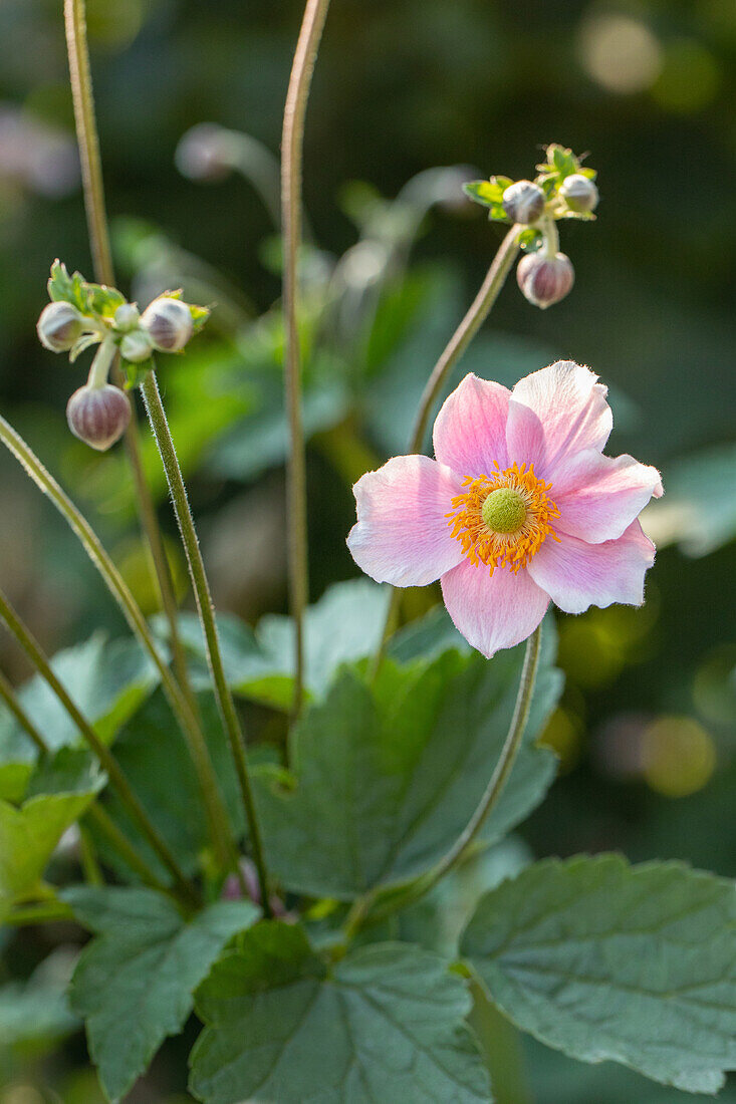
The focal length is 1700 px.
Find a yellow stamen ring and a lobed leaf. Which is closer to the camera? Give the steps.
Yellow stamen ring: pixel (503, 518), depth ≈ 30.9 cm
Lobed leaf: pixel (402, 772), depth ≈ 36.4 cm
Compare the depths: 30.9 < 36.4
Closer to the camera: yellow stamen ring
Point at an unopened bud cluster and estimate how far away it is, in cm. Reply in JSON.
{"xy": [109, 337], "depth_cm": 29.6}
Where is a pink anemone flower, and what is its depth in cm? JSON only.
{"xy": [512, 507], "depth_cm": 31.1}
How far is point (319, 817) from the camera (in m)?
0.360
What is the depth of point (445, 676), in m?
0.365
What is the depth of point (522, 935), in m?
0.352
